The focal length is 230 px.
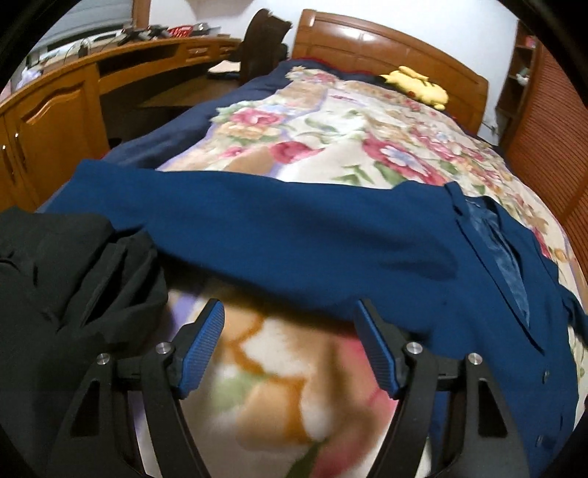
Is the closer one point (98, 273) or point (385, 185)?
point (98, 273)

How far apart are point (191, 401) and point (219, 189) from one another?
175mm

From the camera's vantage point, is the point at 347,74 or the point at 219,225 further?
the point at 347,74

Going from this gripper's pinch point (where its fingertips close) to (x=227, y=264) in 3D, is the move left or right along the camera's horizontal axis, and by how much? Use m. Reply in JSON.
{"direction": "left", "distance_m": 0.039}

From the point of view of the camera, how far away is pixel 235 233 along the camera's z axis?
0.167 metres

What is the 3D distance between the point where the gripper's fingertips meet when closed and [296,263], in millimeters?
37

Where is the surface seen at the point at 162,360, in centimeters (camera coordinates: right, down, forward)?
(-4.3, 3.9, 6.3)

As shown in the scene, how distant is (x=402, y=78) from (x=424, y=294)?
1415mm

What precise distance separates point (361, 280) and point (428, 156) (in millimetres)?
505

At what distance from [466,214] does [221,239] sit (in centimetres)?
36.7

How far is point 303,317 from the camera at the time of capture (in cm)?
15.7

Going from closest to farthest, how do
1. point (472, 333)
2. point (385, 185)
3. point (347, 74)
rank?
1. point (472, 333)
2. point (385, 185)
3. point (347, 74)

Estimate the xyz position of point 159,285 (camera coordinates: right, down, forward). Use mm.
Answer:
(-77, 23, 120)

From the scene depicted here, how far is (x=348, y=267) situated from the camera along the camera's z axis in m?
0.165

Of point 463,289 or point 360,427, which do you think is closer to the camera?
point 360,427

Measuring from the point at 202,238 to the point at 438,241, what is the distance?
8.34 inches

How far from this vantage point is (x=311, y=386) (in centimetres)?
12.5

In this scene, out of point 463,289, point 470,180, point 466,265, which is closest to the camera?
point 463,289

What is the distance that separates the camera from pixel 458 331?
0.140 meters

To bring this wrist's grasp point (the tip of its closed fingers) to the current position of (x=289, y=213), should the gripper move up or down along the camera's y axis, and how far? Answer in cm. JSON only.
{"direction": "up", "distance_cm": 6.2}

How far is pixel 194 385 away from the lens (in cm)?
6.6

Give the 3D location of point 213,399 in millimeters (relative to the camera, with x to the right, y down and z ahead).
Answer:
(-46, 94, 112)

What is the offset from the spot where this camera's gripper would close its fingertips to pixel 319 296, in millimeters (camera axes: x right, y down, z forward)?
(21, -3, 15)

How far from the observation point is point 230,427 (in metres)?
0.102

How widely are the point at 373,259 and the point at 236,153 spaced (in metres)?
0.234

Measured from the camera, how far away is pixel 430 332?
0.137 m

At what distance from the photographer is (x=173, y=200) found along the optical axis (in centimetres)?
18.7
